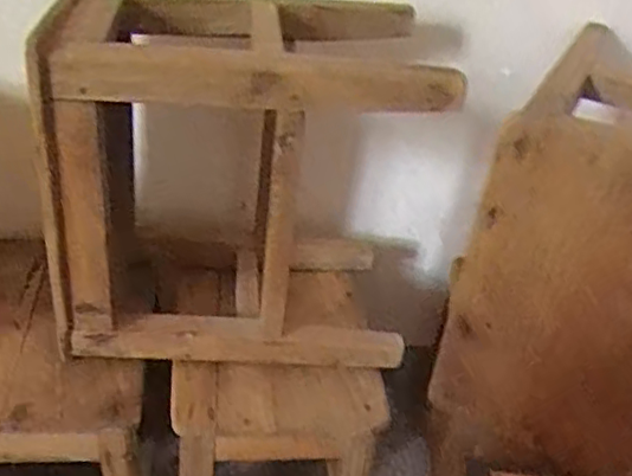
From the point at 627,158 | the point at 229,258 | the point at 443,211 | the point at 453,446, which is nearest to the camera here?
the point at 627,158

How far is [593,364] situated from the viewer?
0.656 m

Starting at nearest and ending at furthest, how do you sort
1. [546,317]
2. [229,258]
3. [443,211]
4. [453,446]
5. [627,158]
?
[627,158]
[546,317]
[453,446]
[229,258]
[443,211]

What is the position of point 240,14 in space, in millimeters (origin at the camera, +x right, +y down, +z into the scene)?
(-78, -231, 762)

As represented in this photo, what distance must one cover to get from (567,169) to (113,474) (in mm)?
504

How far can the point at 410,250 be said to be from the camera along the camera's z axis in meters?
1.012

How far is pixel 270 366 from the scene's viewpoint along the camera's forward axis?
2.421 feet

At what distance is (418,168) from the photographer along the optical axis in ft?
3.249

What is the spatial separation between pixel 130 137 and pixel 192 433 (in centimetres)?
33.0

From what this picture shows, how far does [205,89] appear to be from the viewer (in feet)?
2.040

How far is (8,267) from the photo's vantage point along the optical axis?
89.3 centimetres

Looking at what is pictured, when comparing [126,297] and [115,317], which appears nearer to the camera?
[115,317]

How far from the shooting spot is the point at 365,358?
74.7cm

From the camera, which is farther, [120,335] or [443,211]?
[443,211]

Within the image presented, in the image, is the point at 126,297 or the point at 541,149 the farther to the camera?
the point at 126,297

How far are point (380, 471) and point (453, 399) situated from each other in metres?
0.366

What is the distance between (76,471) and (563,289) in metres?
0.494

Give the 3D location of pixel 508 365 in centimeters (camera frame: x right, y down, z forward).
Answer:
(18.6, 12.3, 70.1)

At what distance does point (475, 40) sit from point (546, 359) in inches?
16.26

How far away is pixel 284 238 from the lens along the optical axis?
0.850 meters

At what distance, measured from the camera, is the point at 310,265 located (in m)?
0.900

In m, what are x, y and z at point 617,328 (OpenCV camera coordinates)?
(0.261, 0.079, 0.633)

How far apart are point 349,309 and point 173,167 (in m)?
0.275
